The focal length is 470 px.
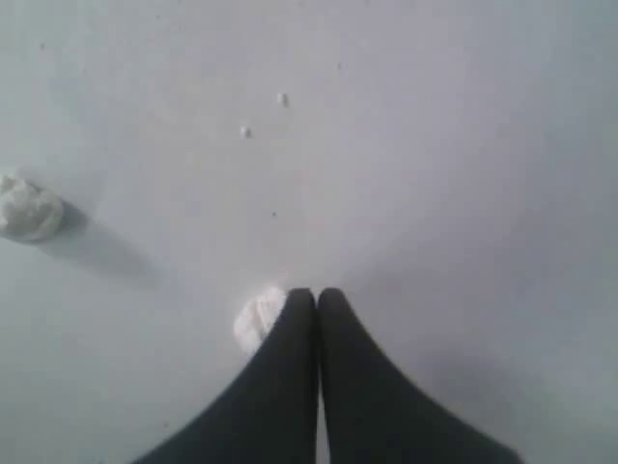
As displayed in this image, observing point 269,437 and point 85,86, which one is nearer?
point 269,437

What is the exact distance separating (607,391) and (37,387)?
7.07 inches

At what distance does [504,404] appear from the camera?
0.147m

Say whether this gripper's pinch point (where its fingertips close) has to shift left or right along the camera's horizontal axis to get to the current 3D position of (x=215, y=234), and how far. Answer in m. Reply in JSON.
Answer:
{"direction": "left", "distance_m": 0.028}

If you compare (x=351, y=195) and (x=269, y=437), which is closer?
(x=269, y=437)

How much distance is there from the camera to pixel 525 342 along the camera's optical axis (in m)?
0.141

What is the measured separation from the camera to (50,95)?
132 millimetres

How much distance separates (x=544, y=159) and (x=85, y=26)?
126mm

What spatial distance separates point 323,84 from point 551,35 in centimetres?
5.8

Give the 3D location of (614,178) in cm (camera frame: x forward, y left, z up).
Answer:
(12.7, -8.1, 0.8)

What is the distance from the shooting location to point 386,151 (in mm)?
129

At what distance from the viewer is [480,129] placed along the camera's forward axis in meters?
0.126

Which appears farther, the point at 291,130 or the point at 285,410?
the point at 291,130

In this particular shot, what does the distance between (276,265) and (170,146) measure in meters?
0.045

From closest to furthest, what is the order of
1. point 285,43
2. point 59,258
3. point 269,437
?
point 269,437
point 285,43
point 59,258

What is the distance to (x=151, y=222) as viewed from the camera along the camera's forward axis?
14.0 centimetres

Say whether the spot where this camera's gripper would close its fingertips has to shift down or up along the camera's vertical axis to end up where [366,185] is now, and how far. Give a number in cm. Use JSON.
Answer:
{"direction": "up", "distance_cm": 4.1}

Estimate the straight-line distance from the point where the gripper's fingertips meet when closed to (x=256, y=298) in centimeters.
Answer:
2.9

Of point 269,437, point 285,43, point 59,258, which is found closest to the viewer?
point 269,437

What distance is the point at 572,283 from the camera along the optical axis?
5.34 inches

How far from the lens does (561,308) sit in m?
0.138

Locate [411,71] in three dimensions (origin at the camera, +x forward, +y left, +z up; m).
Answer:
(0.124, -0.027, 0.036)

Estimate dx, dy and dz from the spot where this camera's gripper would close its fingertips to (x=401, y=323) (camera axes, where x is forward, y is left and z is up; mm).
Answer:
(22, -26, 0)

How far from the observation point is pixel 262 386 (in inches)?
3.07

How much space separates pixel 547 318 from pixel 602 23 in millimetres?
80

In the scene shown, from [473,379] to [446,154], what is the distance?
70 mm

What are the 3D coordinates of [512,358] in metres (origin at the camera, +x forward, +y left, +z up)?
(0.143, -0.061, -0.044)
